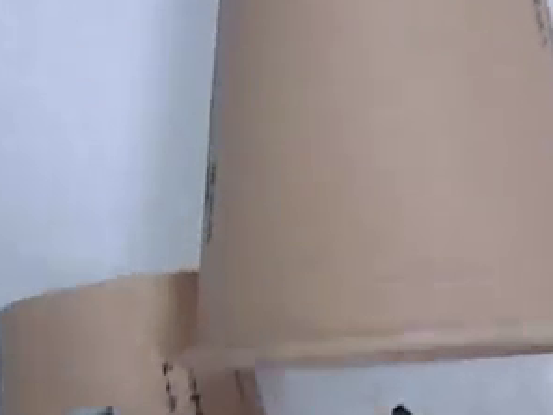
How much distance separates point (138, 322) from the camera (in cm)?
15.9

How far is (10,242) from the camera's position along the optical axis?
0.784ft

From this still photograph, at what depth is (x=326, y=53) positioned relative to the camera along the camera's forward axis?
0.134 metres

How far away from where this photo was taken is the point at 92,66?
8.99 inches

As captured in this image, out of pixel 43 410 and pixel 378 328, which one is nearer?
pixel 378 328

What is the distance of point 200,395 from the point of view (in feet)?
0.525

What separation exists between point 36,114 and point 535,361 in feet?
0.476

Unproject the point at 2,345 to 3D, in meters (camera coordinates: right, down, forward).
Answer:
(-0.059, 0.029, 0.174)

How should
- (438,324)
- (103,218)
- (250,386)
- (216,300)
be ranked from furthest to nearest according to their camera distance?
1. (103,218)
2. (250,386)
3. (216,300)
4. (438,324)

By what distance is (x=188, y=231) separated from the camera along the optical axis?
0.714 feet

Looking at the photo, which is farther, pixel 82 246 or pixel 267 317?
pixel 82 246

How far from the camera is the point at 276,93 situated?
0.137 m

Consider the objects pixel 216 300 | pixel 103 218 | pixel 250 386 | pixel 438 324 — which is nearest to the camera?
pixel 438 324

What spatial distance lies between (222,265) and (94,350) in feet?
0.120

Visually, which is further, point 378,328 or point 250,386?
point 250,386

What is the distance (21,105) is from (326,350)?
5.91 inches

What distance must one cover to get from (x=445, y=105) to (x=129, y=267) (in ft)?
0.389

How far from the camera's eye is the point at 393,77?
130 millimetres

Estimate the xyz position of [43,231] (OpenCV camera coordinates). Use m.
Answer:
(-0.066, 0.007, 0.234)

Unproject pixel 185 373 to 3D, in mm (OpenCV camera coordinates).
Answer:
(-17, 32, 160)

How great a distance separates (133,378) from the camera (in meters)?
0.156

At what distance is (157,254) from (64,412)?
7.0cm

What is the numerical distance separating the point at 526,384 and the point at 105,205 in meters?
0.114
